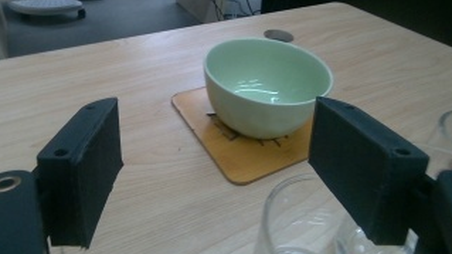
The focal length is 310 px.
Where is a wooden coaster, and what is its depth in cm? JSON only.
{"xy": [247, 158], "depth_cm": 28.7}
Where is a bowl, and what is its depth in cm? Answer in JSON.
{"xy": [268, 77], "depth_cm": 34.9}
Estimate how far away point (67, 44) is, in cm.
165.3
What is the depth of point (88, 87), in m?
0.37
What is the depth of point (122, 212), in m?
0.24
